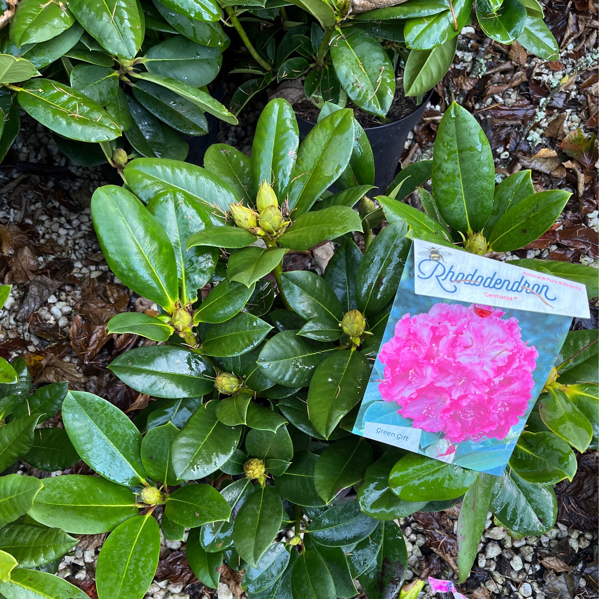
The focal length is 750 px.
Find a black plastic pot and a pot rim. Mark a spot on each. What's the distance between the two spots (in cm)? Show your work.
Black plastic pot: at (384, 143), depth ≈ 81.8 cm
Pot rim: at (387, 124), depth ≈ 78.9 cm
Difference across the image ≈ 1.3 cm
Depth difference = 81.8 − 78.9 = 2.9 cm
Straight-line distance = √(difference across the image² + depth difference²) = √(1.3² + 2.9²) = 3.2 cm
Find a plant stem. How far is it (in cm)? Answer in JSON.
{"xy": [246, 39], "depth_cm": 72.6}
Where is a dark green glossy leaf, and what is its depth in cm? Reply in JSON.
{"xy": [463, 171], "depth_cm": 50.3}
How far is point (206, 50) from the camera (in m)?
0.690
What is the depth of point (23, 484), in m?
0.491
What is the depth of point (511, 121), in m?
0.981
